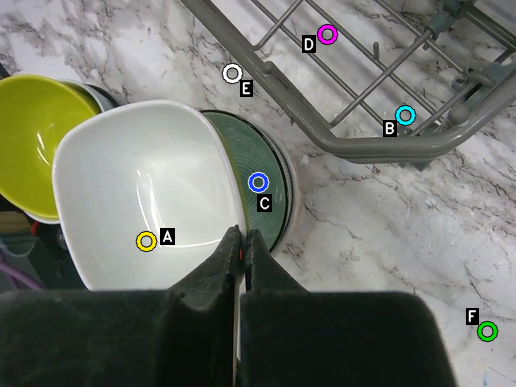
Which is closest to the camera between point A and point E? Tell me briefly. Going with point A.
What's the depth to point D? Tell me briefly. About 10.3 inches.
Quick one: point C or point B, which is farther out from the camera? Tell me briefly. Point B, it's more distant.
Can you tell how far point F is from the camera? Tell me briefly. Somewhere near 8.6 inches.
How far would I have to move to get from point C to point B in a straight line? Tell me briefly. About 5.2 inches apart.
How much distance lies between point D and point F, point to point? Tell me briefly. About 10.0 inches apart.
